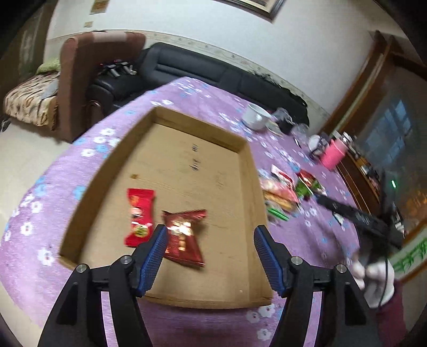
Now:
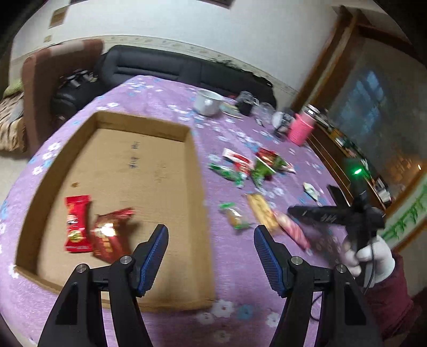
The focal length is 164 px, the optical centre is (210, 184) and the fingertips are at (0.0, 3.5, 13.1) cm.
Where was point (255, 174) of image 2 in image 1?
[297, 193]
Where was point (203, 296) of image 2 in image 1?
[256, 296]
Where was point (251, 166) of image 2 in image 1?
[293, 185]
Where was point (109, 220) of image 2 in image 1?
[184, 219]
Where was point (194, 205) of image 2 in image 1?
[253, 214]
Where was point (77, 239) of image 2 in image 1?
[143, 234]
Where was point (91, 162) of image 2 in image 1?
[151, 156]
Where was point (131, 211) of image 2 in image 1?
[204, 213]
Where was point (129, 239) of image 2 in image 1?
[197, 240]
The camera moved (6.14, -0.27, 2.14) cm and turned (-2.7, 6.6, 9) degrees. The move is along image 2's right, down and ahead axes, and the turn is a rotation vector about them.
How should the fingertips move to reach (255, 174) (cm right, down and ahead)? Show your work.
Same point in image 1: (297, 193)
Lens distortion: too large to triangulate
Depth ≈ 32.3 cm
Right of the camera ≈ 9.1 cm
Down from the camera ≈ -1.9 cm
From the fingertips = (right, down, depth) - fingertips = (9.1, -1.9, 32.3) - (0.0, 3.5, 13.1) = (9.1, -5.4, 19.2) cm
Would the fingertips close on that exact spot? no
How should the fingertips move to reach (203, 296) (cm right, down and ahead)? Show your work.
Same point in image 1: (256, 296)
Lens distortion: too large to triangulate
Depth ≈ 13.7 cm
Right of the camera ≈ -0.8 cm
Down from the camera ≈ 11.2 cm
From the fingertips = (right, down, depth) - fingertips = (-0.8, 11.2, 13.7) - (0.0, 3.5, 13.1) = (-0.8, 7.7, 0.6) cm
Would the fingertips close on that exact spot? no
